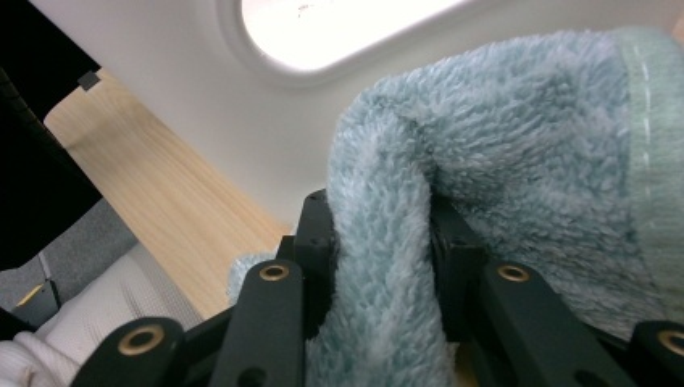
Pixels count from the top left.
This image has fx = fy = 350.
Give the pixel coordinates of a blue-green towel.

column 484, row 162

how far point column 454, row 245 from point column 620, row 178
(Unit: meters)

0.036 meters

